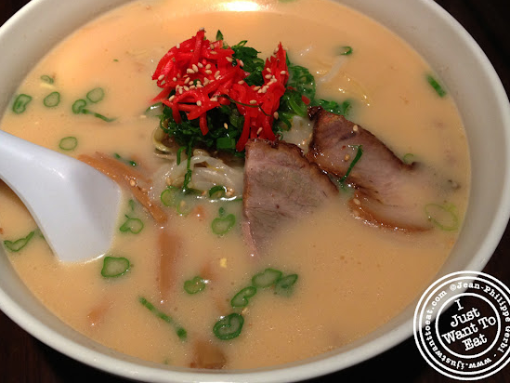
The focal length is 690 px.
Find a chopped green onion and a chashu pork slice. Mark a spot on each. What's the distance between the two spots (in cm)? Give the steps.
Chopped green onion: at (163, 318), depth ≈ 23.9 cm
Chashu pork slice: at (371, 173), depth ≈ 26.2 cm
Offset in the image plane ≈ 9.1 cm
Depth offset = 26.2 − 23.9 = 2.3 cm
Straight-line distance = √(offset in the image plane² + depth offset²) = √(9.1² + 2.3²) = 9.4 cm
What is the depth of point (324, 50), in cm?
31.3
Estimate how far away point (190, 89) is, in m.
0.261
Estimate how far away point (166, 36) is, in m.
0.323
